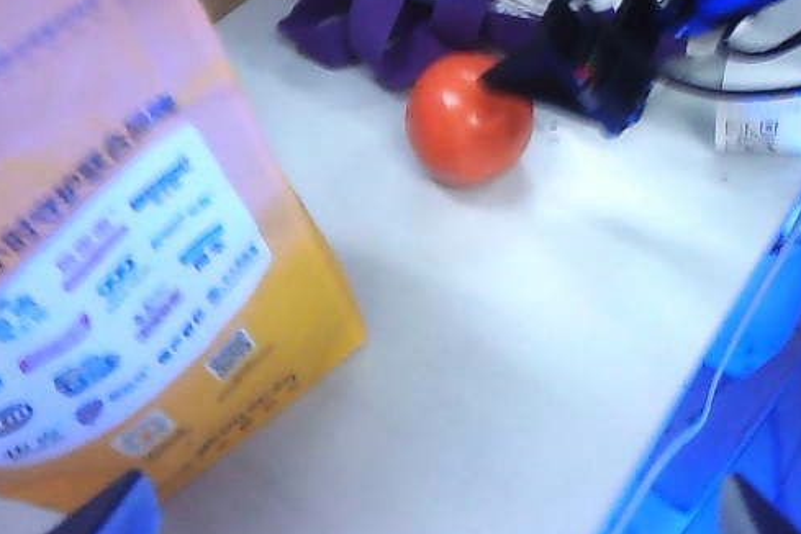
1. how much left or right till im lined up with the yellow paper bag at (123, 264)
Give it in m.
Left: 0.113 m.
2. Euclidean distance, fingertips → the orange in m?
Around 0.331 m.
3. Along the direction of approach, how far does the yellow paper bag lie ahead of the tips in m?
Around 0.129 m.
